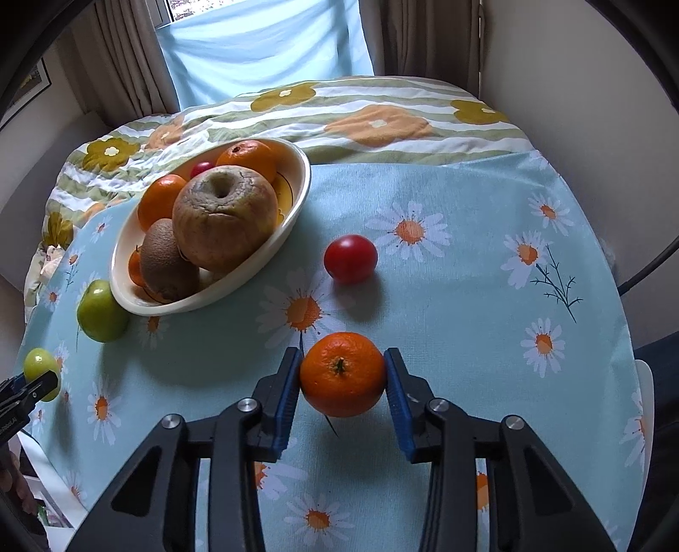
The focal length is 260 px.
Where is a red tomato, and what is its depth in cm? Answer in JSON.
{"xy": [350, 259], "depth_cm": 15.2}
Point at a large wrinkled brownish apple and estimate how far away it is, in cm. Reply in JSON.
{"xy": [225, 221], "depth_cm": 12.8}
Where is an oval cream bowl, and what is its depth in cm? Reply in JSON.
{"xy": [298, 200], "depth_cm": 16.4}
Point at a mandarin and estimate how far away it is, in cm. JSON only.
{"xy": [343, 374], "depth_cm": 9.7}
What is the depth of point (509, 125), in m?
0.533
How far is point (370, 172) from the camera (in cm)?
22.7
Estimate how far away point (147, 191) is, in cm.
17.2
